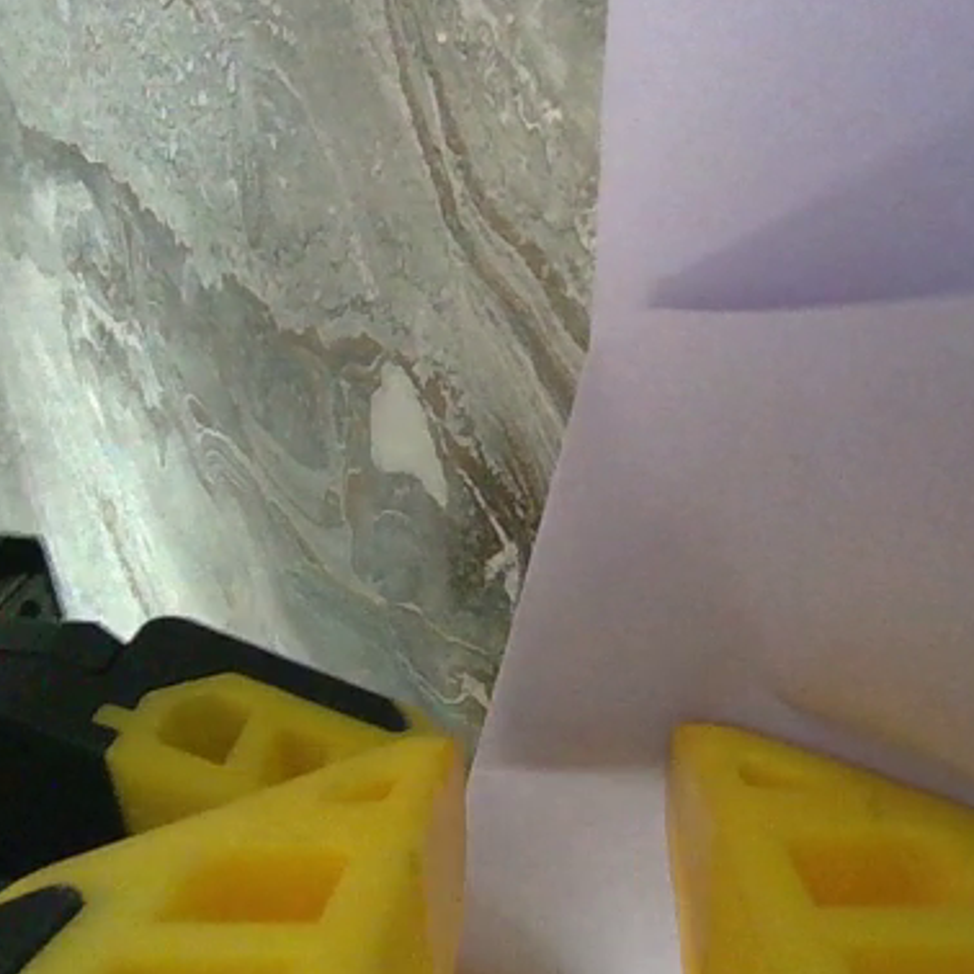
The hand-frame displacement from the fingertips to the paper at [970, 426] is 26 mm right, 42 mm up and 10 mm back.
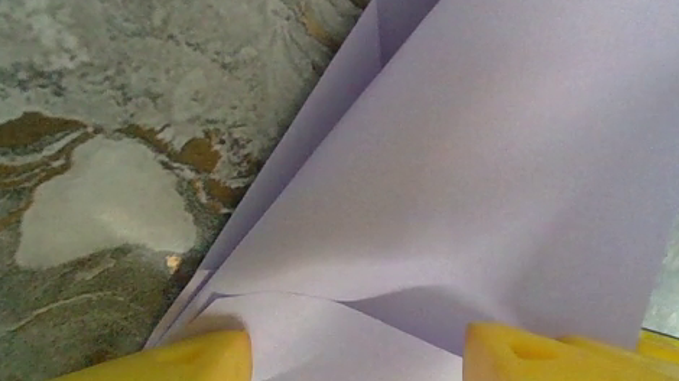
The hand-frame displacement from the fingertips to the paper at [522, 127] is 28 mm right, 33 mm up and 18 mm forward.
